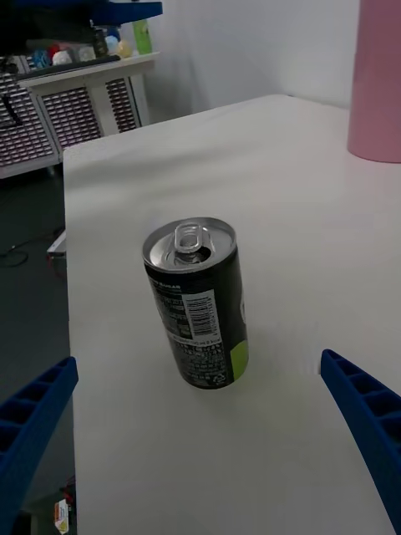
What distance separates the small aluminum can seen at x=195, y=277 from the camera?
163mm

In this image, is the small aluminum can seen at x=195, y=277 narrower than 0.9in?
Nope

